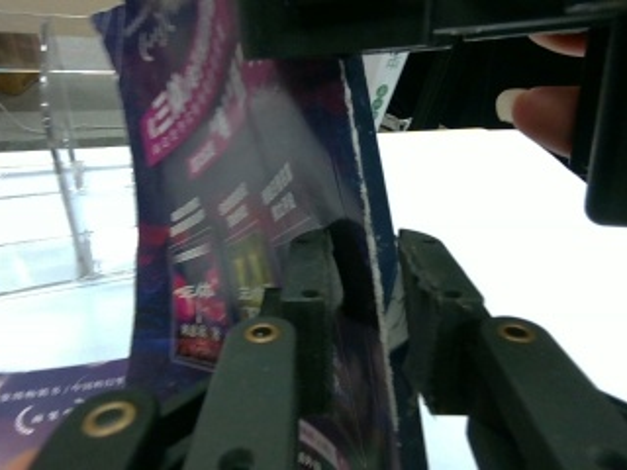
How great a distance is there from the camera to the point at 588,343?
0.335m

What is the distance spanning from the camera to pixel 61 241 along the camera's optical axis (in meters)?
0.311

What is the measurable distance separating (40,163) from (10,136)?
4.392ft

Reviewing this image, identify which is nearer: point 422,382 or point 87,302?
point 422,382

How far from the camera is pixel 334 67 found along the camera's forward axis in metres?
0.112

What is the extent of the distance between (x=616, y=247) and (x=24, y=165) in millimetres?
582

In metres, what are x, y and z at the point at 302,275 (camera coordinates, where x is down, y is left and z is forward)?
(0.008, 0.002, 0.085)

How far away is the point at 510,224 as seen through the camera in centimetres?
43.7

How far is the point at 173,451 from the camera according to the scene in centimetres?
6.1

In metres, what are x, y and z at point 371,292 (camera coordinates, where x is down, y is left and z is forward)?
(0.013, -0.013, 0.094)

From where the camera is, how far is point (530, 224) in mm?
444

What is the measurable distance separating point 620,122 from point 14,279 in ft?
1.079

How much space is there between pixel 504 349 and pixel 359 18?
2.43 inches

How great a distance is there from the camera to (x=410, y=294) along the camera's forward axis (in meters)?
0.089

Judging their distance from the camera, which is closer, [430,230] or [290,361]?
[290,361]

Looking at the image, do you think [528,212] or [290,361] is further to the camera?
[528,212]

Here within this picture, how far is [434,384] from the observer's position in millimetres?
79

